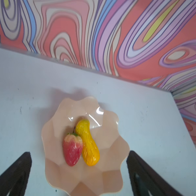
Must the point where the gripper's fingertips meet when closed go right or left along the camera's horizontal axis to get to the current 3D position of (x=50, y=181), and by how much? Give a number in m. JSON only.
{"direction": "left", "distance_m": 0.079}

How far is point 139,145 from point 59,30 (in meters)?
0.499

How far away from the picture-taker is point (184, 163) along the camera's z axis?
552 mm

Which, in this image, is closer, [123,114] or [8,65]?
[8,65]

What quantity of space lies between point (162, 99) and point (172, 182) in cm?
37.2

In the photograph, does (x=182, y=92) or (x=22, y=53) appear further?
(x=182, y=92)

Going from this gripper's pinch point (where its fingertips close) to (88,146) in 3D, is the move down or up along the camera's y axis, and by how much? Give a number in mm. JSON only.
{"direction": "down", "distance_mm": 74}

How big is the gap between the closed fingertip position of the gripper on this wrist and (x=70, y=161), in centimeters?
21.5

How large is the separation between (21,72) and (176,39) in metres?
0.594

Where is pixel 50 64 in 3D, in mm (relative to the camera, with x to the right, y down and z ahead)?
(-190, -125, 405)

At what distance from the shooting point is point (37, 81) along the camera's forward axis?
349 mm

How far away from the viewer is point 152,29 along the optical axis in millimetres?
435

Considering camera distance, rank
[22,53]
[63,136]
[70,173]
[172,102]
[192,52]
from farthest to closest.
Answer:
[172,102], [192,52], [22,53], [63,136], [70,173]

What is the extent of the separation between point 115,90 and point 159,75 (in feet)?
0.942

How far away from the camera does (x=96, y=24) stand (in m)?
0.379

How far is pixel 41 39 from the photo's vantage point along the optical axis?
0.375 meters

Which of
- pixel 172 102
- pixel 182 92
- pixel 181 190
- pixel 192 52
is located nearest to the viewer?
pixel 181 190

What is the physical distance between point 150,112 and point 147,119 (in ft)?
0.180

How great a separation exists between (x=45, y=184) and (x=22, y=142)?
11.4 cm

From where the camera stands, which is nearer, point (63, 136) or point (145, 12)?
point (63, 136)

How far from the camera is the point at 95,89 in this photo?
1.546ft

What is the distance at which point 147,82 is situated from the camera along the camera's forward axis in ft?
2.315

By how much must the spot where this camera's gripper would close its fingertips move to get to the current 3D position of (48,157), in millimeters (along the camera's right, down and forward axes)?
(-98, 80, 148)

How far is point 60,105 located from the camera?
292 mm

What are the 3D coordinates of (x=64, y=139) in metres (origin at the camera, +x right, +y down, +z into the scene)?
(-0.093, 0.107, 0.289)

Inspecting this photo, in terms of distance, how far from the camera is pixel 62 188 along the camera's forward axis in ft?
0.754

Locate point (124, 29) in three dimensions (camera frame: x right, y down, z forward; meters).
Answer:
(0.090, -0.229, 0.415)
